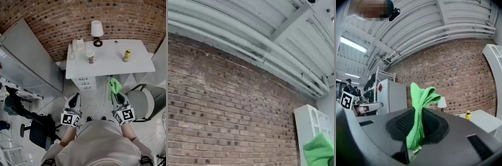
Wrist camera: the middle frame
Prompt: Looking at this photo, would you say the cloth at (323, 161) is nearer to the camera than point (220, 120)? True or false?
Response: true

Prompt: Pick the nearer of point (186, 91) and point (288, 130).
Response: point (186, 91)

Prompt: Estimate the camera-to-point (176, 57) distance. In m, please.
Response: 1.17 m

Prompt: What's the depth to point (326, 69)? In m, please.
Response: 2.72 m

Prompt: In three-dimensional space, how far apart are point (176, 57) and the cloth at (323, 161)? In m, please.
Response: 1.47 m

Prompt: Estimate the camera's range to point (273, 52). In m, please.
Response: 1.89 m

